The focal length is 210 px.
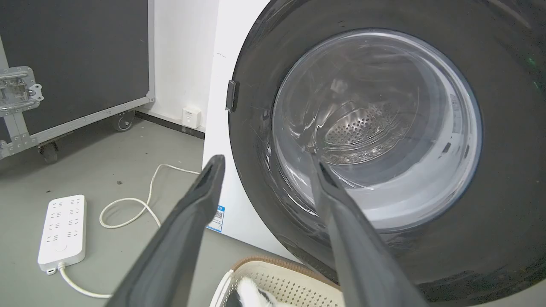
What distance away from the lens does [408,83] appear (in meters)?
0.38

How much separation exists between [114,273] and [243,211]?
1.177 feet

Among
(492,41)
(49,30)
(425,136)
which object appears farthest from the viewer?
(49,30)

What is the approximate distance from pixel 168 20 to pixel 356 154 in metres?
1.04

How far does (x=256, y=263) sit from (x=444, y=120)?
48.3cm

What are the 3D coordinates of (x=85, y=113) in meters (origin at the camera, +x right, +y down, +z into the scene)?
(-0.747, -0.144, 0.811)

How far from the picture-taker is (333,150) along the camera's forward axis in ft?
1.56

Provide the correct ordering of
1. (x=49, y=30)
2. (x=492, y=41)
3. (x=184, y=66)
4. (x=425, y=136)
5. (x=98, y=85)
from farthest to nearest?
(x=184, y=66)
(x=98, y=85)
(x=49, y=30)
(x=425, y=136)
(x=492, y=41)

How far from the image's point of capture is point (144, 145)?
1034mm

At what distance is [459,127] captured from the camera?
0.37 m

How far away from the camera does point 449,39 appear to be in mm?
302

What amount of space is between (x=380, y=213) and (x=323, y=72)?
1.124 ft

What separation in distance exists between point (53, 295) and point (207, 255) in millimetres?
355

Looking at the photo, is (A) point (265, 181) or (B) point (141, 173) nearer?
(A) point (265, 181)

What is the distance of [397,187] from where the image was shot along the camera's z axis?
1.489ft

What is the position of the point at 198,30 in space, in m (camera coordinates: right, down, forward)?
(-0.334, -0.545, 0.946)

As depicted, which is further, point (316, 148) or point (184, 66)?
point (184, 66)

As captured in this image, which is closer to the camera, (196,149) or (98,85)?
(98,85)

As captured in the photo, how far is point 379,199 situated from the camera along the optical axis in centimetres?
47.6

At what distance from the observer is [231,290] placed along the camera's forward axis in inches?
16.73

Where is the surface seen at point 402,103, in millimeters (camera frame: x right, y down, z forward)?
(255, -88, 399)

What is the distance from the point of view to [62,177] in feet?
2.45

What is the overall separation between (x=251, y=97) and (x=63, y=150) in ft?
3.28
